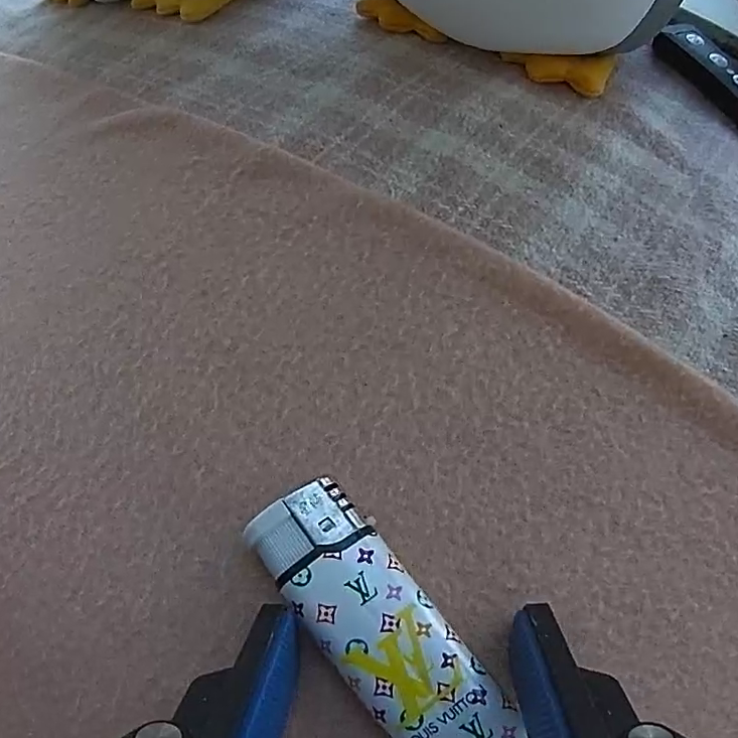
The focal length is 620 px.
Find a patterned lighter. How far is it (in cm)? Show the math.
Location: (362, 608)
Opposite edges: (357, 696), (447, 623)
Span in the image = √((447 − 357)² + (696 − 623)²) = 116 px
Physical span ≈ 2.3 cm
Depth = focal length × physical span / span in the image = 620 × 2.3 / 116 = 12.3 cm
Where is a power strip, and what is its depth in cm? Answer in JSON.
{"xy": [732, 86], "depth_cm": 17.9}
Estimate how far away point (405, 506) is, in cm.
13.4
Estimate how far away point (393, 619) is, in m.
0.116
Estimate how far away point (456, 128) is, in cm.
17.8
